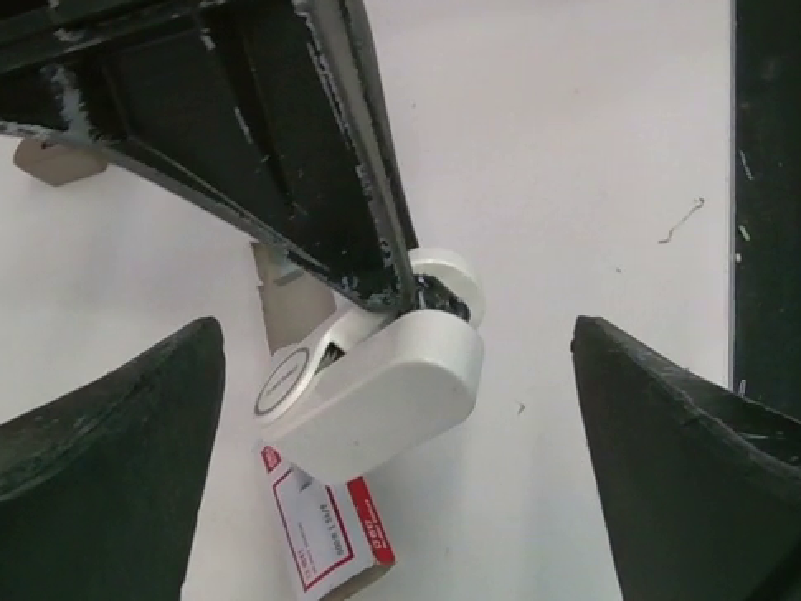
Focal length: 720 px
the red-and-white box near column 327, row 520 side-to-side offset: Left 2.7 centimeters.
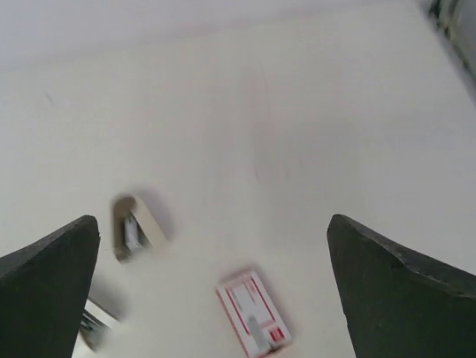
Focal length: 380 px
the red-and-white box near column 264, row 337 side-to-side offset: Right 4.1 centimeters.
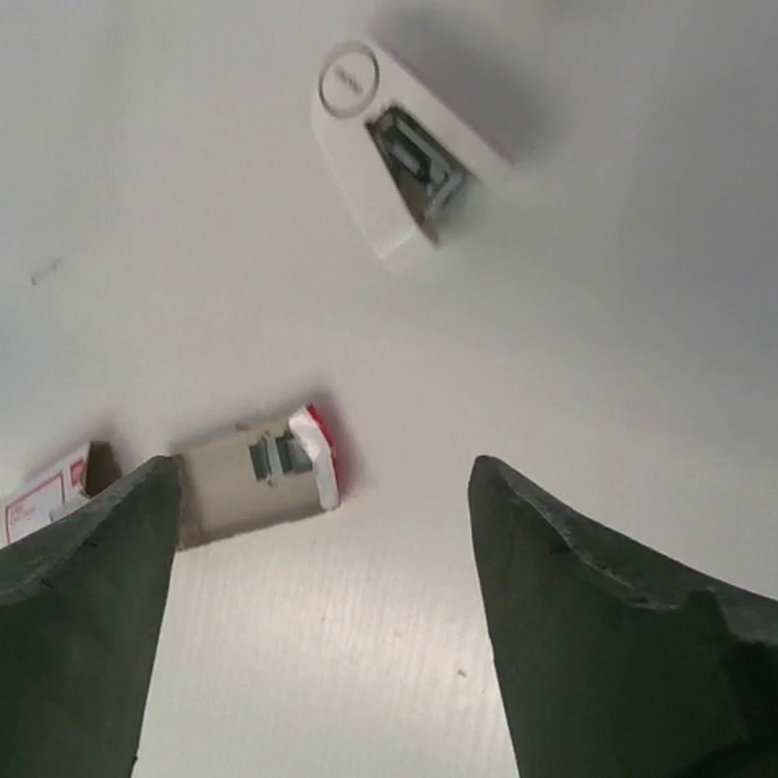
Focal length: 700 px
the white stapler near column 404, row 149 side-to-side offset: Right 2.4 centimeters.
